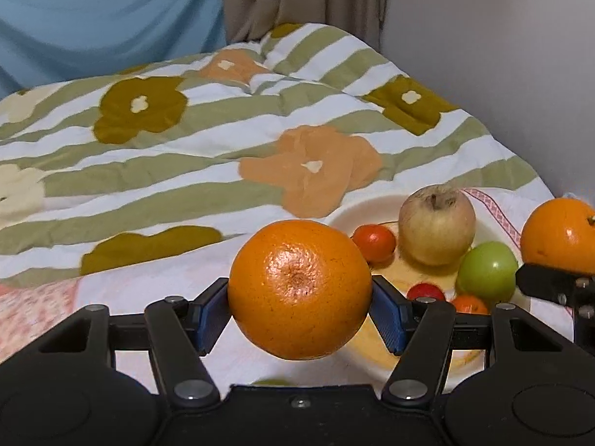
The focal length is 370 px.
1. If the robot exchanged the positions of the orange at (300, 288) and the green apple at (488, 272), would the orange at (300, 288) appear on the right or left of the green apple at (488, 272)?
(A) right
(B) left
A
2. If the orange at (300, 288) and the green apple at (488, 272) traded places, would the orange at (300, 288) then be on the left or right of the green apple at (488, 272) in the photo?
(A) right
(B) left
A
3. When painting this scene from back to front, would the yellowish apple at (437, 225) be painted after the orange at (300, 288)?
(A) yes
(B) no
B
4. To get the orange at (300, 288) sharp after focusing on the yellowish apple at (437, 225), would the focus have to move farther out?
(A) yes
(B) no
B
